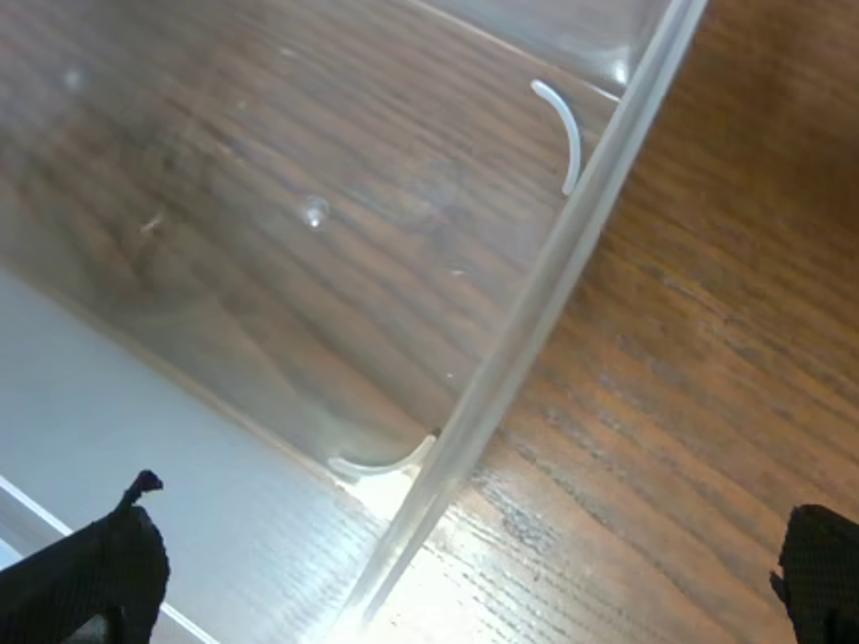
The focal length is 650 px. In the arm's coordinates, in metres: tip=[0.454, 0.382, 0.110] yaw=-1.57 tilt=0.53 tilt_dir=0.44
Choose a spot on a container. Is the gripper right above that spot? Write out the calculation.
Container: at (218, 238)
Spot straight below the gripper: (554, 449)
Offset right in the image ≈ -0.123 m
Offset up in the image ≈ 0.072 m
Image right, in the arm's axes = (cos(yaw), sin(yaw)) = (cos(-1.57), sin(-1.57)) = (0.001, -1.000)
Image up, in the arm's axes = (-sin(yaw), cos(yaw)) = (1.000, 0.001)
Move = offset right · image right + offset up · image up = -0.123 · (0.001, -1.000) + 0.072 · (1.000, 0.001) = (0.072, 0.123) m
Target = tip + move = (0.454, 0.382) + (0.072, 0.123) = (0.526, 0.505) m
Length of the move = √(0.072² + 0.123²) = 0.143 m
Lined up (within 0.02 m)? 0.143 ≥ 0.02, so no
